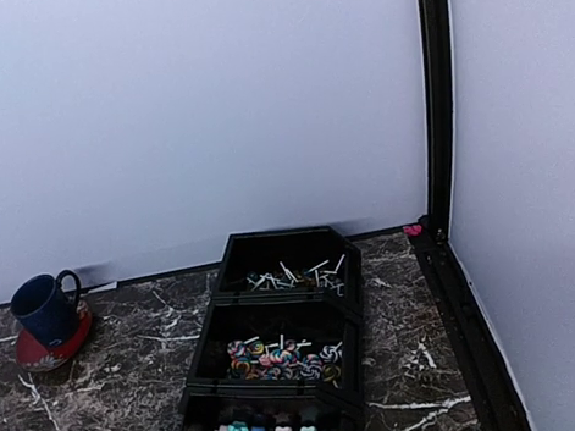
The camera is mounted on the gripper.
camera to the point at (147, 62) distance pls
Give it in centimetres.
Estimated at 49.5 centimetres.
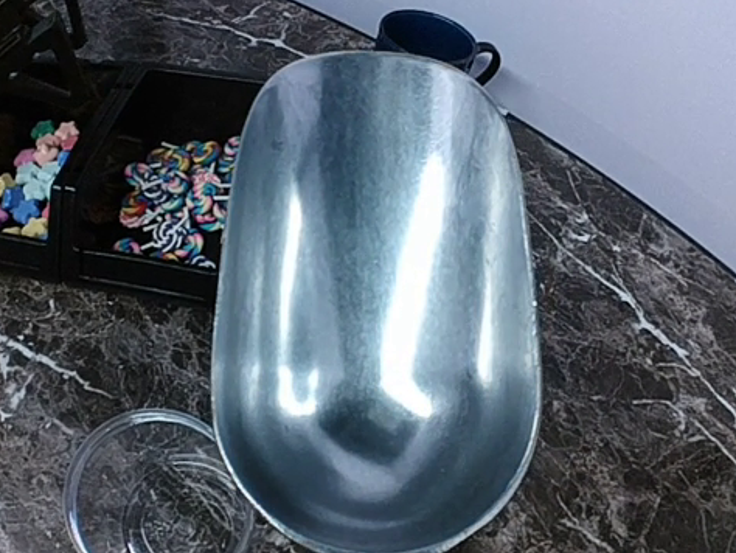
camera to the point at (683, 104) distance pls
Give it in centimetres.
Estimated at 43.9 centimetres.
